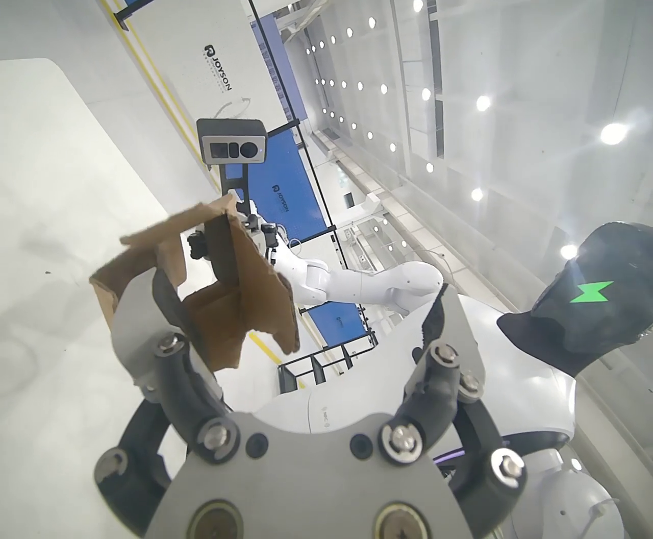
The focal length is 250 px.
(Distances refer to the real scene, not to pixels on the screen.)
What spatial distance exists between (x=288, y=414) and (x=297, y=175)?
2863mm

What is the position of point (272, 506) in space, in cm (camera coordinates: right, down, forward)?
(-0.8, 4.7, 4.7)

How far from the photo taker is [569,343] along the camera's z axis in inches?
14.92

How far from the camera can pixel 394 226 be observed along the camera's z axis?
629.8 cm

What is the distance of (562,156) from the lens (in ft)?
8.997

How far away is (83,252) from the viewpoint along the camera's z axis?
363mm

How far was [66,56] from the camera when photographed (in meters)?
1.245

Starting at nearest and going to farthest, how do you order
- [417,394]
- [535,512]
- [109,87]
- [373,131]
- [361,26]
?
[417,394] → [535,512] → [109,87] → [361,26] → [373,131]

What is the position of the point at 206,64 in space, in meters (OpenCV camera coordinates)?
(-1.008, -1.999, 2.211)

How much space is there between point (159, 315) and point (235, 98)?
9.929 feet

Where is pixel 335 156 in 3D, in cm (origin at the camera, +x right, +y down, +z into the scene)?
(66.8, -328.5, 676.5)

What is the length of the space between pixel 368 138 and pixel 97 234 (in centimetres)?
727.7

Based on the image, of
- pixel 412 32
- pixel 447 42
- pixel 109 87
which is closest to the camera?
pixel 109 87

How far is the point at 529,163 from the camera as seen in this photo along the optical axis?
10.356 ft

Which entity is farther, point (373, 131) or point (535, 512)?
point (373, 131)

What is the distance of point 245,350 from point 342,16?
721.0 cm

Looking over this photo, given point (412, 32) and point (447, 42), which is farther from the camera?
point (412, 32)

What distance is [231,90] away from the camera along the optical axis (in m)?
2.366

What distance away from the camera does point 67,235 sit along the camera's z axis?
345 mm

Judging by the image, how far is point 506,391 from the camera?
0.338 m

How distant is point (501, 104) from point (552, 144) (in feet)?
2.949

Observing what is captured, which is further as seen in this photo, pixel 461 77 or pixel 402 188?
pixel 402 188

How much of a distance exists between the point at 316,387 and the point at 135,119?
7.740 ft
